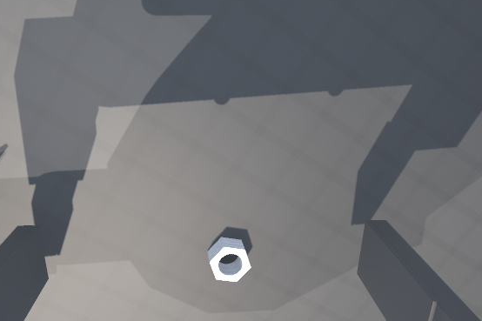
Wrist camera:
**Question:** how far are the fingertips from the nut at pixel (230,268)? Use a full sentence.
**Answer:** The separation between the fingertips and the nut at pixel (230,268) measures 2.0 centimeters.

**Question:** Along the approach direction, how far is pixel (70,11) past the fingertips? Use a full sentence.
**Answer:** Along where the gripper points, the separation between its tips and pixel (70,11) is 1.4 centimeters.

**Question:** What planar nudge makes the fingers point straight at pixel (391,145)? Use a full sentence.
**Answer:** Aligning the claw with pixel (391,145) in the tool frame takes 6.5 centimeters to the right and 2.8 centimeters up.

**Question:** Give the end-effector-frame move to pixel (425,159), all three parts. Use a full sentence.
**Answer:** The arm brings its fingertips to pixel (425,159) by translating the gripper 7.9 centimeters to the right, 2.2 centimeters up and 2.0 centimeters forward.

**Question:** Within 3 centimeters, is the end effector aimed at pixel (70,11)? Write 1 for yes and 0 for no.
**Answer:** 0

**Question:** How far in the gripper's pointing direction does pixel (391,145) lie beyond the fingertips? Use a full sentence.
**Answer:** To be level with pixel (391,145), the gripper must still advance 2.0 centimeters.

